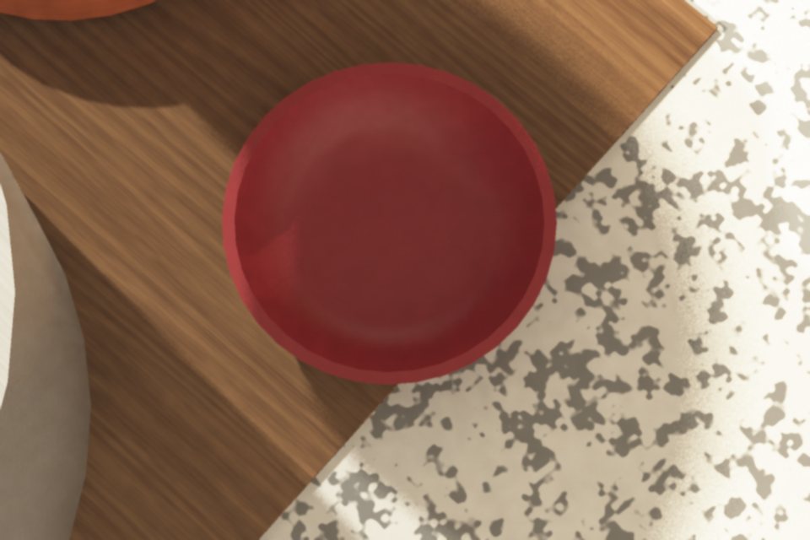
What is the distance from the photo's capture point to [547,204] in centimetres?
49.5

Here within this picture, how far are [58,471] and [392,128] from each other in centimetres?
12.2

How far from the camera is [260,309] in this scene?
0.489 meters

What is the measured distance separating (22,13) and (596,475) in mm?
185

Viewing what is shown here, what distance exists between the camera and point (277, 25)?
52.7 cm

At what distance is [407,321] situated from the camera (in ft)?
1.649

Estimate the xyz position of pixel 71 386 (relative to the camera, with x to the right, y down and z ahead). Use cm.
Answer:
(-7.6, 2.6, 46.8)

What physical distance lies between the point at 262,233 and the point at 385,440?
0.059 metres

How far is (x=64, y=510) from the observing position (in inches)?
18.83

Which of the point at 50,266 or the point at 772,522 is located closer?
the point at 50,266

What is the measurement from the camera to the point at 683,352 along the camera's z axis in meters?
0.507

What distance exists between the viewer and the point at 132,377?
50.4 cm

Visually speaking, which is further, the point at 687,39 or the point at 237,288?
the point at 687,39

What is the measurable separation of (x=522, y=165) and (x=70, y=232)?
0.114 meters

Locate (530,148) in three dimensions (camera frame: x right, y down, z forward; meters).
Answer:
(0.030, -0.030, 0.498)

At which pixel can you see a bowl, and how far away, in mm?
[389, 223], 509 mm

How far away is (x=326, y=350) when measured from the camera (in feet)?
1.610
